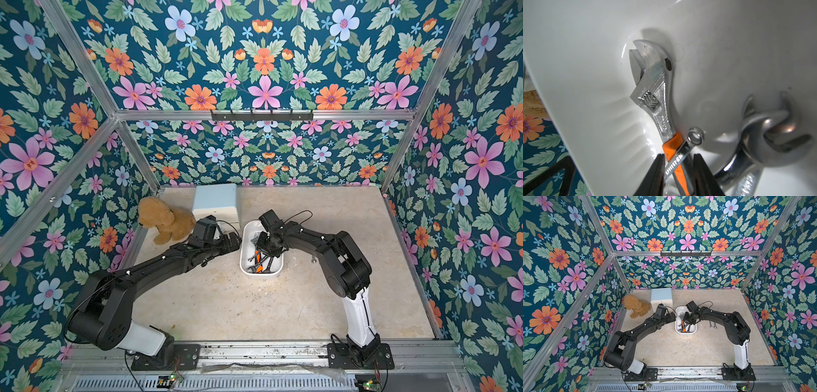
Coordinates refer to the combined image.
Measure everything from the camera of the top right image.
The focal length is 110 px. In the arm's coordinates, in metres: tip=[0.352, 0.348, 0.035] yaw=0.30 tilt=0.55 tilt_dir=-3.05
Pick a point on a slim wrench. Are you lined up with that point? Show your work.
Slim wrench: pixel (683, 151)
Going straight down, the gripper lands at: (676, 156)
Error right in the picture ~ 0.006 m
Error up in the picture ~ 0.005 m
Picture right, in the arm's axes = (cos(yaw), sin(yaw)) = (cos(0.30), sin(0.30)) = (0.955, 0.296)
Picture up, in the arm's axes = (-sin(yaw), cos(yaw)) = (-0.296, 0.955)
Move = error right * picture right + error up * picture up = 0.006 * (0.955, 0.296) + 0.005 * (-0.296, 0.955) = (0.004, 0.007) m
New position = tip + move = (0.352, 0.348) + (0.004, 0.007) = (0.356, 0.355) m
Length of the move = sqrt(0.004**2 + 0.007**2) = 0.008 m
Lined up (within 0.02 m)? 0.008 < 0.02, so yes
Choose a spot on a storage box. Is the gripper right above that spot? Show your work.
Storage box: pixel (579, 67)
Going straight down, the gripper lands at: (676, 156)
Error right in the picture ~ -0.074 m
Error up in the picture ~ 0.070 m
Picture right, in the arm's axes = (cos(yaw), sin(yaw)) = (cos(0.30), sin(0.30)) = (0.955, 0.296)
Picture up, in the arm's axes = (-sin(yaw), cos(yaw)) = (-0.296, 0.955)
Move = error right * picture right + error up * picture up = -0.074 * (0.955, 0.296) + 0.070 * (-0.296, 0.955) = (-0.091, 0.045) m
New position = tip + move = (0.352, 0.348) + (-0.091, 0.045) = (0.261, 0.393) m
Length of the move = sqrt((-0.091)**2 + 0.045**2) = 0.102 m
Lined up (within 0.02 m)? 0.102 >= 0.02, so no
